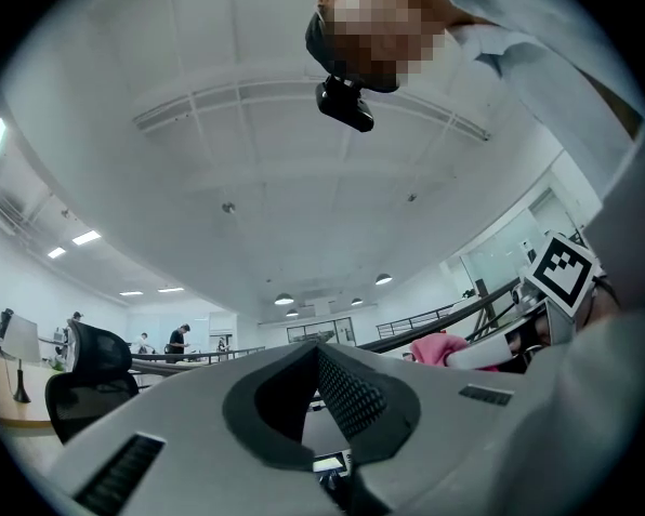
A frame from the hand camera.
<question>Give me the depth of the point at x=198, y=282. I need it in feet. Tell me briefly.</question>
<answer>8.5 ft.</answer>
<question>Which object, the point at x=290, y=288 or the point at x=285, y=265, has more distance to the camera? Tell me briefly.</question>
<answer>the point at x=290, y=288</answer>
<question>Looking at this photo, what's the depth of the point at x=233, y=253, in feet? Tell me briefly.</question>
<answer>13.0 ft, roughly.</answer>
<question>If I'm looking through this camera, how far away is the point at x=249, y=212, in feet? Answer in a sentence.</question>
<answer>That's 9.9 ft.</answer>
